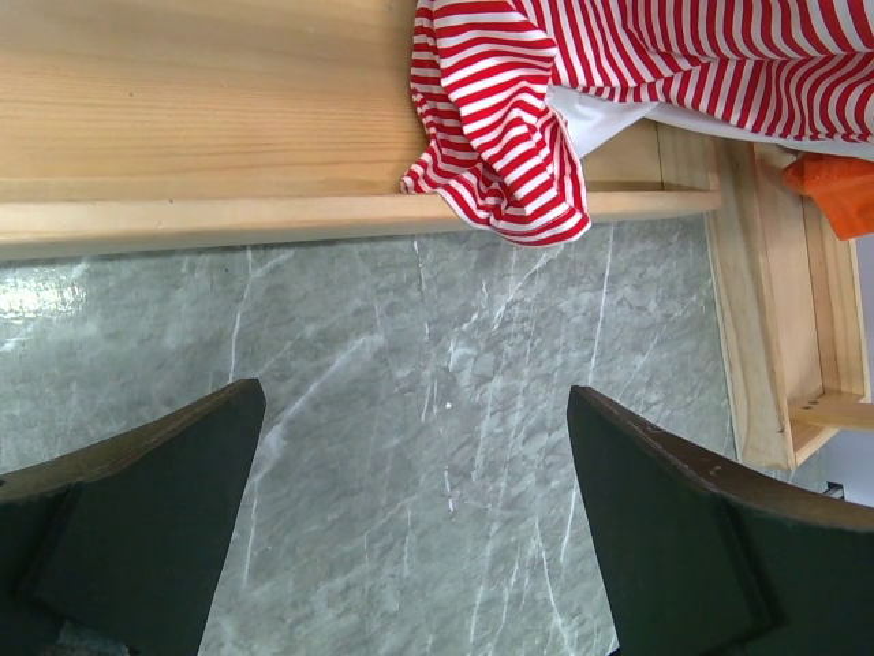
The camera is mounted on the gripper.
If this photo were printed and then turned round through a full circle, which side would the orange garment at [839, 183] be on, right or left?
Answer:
right
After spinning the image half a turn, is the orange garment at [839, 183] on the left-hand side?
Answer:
yes
